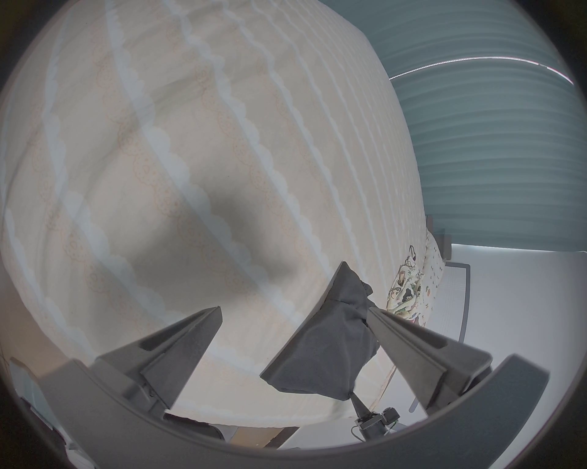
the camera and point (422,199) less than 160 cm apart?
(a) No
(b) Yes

b

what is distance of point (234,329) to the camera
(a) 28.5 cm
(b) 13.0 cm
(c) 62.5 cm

b

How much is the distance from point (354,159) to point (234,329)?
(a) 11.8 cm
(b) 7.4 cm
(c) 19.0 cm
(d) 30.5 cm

d

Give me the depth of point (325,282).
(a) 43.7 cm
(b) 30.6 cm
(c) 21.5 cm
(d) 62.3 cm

c

